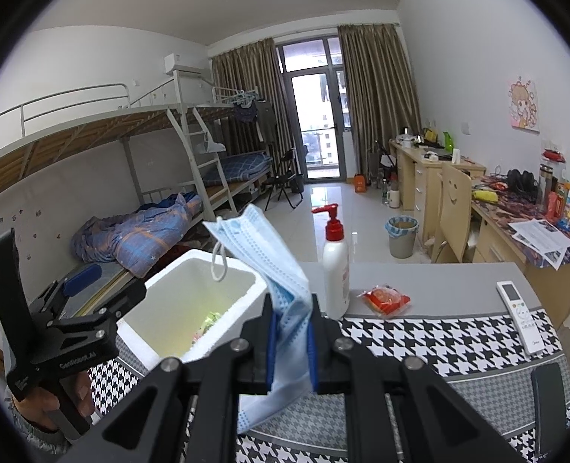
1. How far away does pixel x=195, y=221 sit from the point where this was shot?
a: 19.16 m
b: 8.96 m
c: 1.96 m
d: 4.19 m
c
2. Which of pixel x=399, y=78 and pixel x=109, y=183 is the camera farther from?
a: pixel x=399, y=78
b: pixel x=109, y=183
a
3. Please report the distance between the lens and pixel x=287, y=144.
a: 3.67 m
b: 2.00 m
a
